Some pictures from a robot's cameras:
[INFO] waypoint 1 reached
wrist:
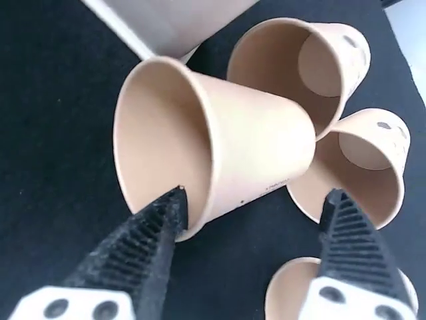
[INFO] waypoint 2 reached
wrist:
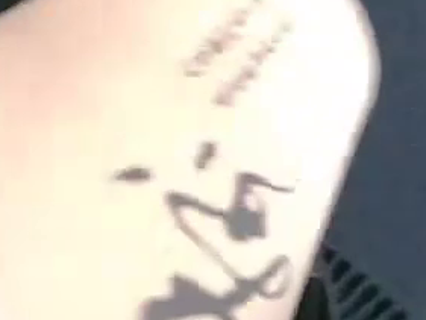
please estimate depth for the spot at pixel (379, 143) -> 8.4 inches
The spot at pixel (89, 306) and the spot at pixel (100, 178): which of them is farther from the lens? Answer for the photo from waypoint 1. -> the spot at pixel (100, 178)
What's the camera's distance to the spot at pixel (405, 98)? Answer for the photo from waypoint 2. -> 8.6 inches
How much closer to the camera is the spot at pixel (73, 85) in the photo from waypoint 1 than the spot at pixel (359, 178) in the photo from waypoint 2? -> 2.4 inches
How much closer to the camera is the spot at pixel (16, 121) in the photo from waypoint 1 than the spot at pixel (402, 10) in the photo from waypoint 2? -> 3.2 inches
